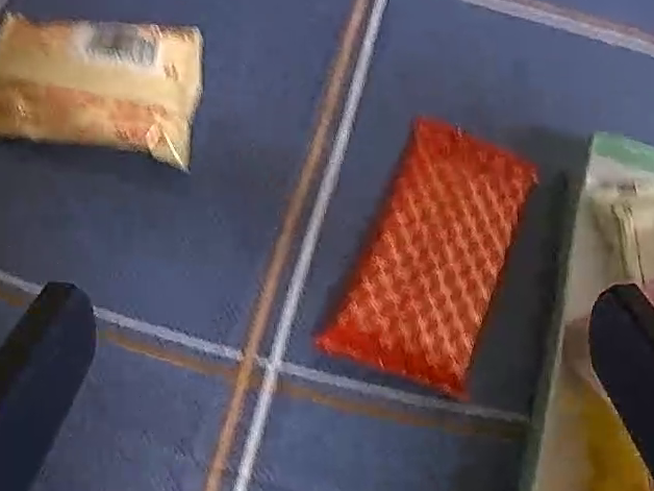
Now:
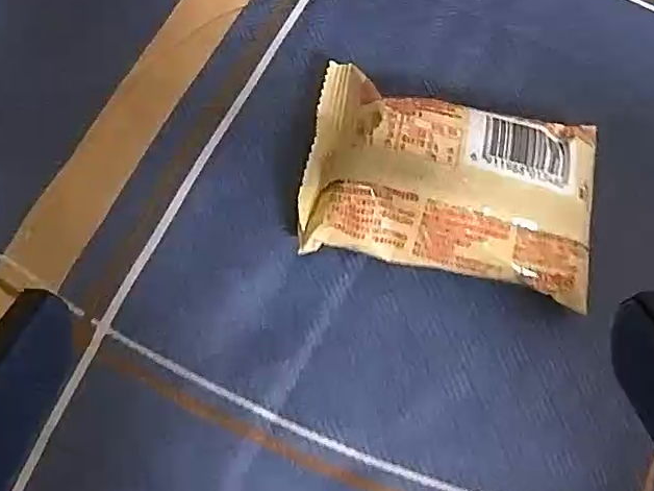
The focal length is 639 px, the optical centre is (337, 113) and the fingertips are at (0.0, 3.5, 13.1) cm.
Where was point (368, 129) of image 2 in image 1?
[12, 46]
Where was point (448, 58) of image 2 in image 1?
[107, 9]
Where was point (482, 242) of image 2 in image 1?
[87, 113]
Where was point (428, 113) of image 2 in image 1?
[50, 27]
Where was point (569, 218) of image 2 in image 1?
[154, 90]
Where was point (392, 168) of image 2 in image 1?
[21, 66]
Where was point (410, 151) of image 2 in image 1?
[33, 53]
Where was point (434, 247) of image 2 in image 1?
[56, 121]
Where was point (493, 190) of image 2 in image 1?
[91, 73]
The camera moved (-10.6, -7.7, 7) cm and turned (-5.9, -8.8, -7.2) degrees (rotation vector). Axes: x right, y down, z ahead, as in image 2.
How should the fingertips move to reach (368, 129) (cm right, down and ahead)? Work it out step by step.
Same point in image 1: (12, 46)
Lens distortion: too large to triangulate
Depth ≈ 19.8 cm
Right of the camera = (x − centre x) × depth ÷ focal length = (368 − 337) × 19.8 ÷ 639 = 1.0 cm
Down from the camera = (y − centre y) × depth ÷ focal length = (129 − 113) × 19.8 ÷ 639 = 0.5 cm
From the fingertips = (right, down, depth) − fingertips = (1.0, 0.5, 19.8) − (0.0, 3.5, 13.1) = (1.0, -3.0, 6.7) cm
Would closing now pinch that exact spot? no
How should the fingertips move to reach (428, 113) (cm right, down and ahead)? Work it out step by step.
Same point in image 1: (50, 27)
Lens distortion: too large to triangulate
Depth ≈ 19.9 cm
Right of the camera = (x − centre x) × depth ÷ focal length = (428 − 337) × 19.9 ÷ 639 = 2.8 cm
Down from the camera = (y − centre y) × depth ÷ focal length = (113 − 113) × 19.9 ÷ 639 = 0.0 cm
From the fingertips = (right, down, depth) − fingertips = (2.8, 0.0, 19.9) − (0.0, 3.5, 13.1) = (2.8, -3.5, 6.8) cm
Would closing now pinch that exact spot? no
